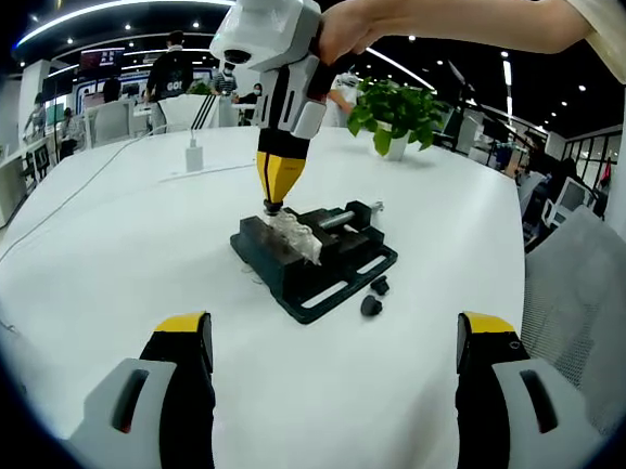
Q1. Can you estimate how far the vise seen at (322, 275) is from the green potted plant seen at (393, 118)?
a) 64cm
b) 40cm
A1. a

Q2. What distance separates the vise seen at (322, 275) from the camera?
a) 13cm
b) 21cm
A2. b

Q3. Tell me how far into the scene the green potted plant seen at (393, 118) sits, measured from the camera.
a) 64cm
b) 34cm
A3. a

Q4. Distance from pixel (318, 311) to pixel (294, 403)?
a) 2cm
b) 8cm
c) 4cm
A4. b

Q5. Pixel (488, 269) to pixel (412, 229), how far?
a) 21cm
b) 9cm
c) 14cm
A5. c

Q6. What depth does the camera see pixel (412, 229) at?
a) 142cm
b) 69cm
c) 34cm
d) 16cm
A6. c

Q7. How far away from the viewer does pixel (318, 385) sit?
a) 6cm
b) 13cm
A7. b

Q8. pixel (444, 379) or pixel (215, 126) nearer to camera
a) pixel (444, 379)
b) pixel (215, 126)
A8. a

